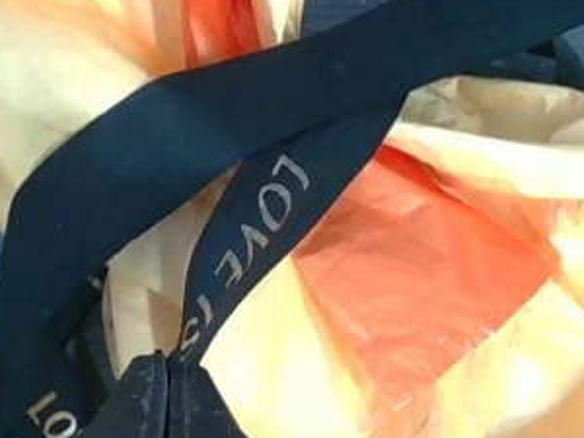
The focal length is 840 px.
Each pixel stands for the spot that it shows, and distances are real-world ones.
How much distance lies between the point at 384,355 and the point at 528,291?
0.158 feet

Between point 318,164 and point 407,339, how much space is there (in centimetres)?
4.9

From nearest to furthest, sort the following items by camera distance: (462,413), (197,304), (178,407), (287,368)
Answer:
(178,407) < (197,304) < (287,368) < (462,413)

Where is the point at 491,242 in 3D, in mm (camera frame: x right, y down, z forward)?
(50, 6, 223)

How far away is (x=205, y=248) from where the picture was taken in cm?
16.4

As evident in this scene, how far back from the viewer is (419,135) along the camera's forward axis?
0.210 meters

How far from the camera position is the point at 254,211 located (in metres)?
0.169

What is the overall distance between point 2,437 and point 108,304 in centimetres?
6.6

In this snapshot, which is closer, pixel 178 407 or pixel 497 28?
pixel 178 407

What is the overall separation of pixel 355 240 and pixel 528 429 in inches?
3.11

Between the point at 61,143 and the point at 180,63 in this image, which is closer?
the point at 61,143

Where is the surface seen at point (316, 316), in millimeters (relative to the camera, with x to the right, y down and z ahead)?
(5, 23, 197)

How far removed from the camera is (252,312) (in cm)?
18.5

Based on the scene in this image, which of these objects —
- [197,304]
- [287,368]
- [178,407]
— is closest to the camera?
[178,407]

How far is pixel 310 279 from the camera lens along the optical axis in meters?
0.195

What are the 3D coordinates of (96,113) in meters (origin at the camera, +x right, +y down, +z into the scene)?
(-0.040, -0.022, 0.171)

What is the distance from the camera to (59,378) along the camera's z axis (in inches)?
8.56

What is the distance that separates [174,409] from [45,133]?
79mm

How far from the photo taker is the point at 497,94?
245 mm

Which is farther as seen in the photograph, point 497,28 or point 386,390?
point 497,28

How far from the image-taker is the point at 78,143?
0.560 ft

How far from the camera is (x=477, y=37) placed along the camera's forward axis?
22.2 centimetres

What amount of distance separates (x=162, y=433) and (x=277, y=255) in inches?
2.69
